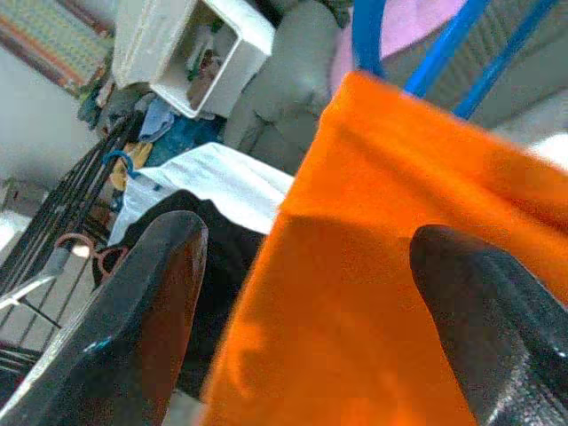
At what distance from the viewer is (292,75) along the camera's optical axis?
3.308 feet

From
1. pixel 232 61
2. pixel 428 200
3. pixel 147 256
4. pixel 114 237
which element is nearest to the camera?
pixel 147 256

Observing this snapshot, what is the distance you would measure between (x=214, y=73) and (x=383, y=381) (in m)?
1.218

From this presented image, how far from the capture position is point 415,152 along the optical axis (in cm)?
10.6

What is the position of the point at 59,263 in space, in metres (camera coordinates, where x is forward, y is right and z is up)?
(0.663, -0.420, -0.092)

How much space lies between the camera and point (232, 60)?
3.742 ft

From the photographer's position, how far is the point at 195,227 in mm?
88

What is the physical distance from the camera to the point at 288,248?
0.106 metres

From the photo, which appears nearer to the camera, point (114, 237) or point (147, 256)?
point (147, 256)

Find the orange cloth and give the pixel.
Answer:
(373, 292)

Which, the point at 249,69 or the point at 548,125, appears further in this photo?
the point at 249,69

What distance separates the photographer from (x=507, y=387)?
0.062 metres

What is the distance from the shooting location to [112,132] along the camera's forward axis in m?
1.037

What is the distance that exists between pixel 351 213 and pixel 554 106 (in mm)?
1143

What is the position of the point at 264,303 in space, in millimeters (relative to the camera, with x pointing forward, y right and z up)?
(103, -6, -26)

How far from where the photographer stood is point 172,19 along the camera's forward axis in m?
1.107

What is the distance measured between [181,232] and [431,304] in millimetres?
65

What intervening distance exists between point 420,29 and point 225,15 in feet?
1.867
